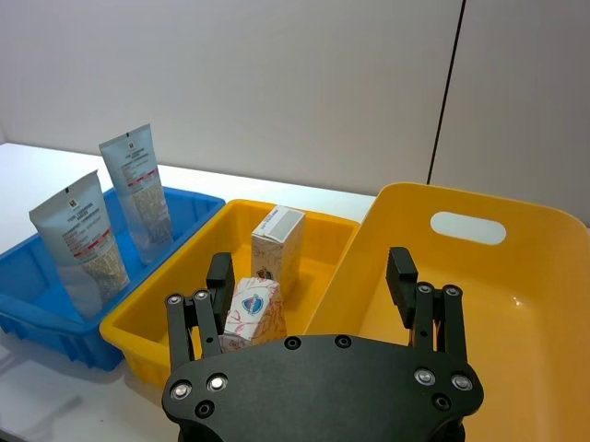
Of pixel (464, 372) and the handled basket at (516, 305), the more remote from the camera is the handled basket at (516, 305).
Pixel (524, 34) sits 43.2cm from the camera.
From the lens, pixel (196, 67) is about 59.7cm away.
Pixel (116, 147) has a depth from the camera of 36.4cm.
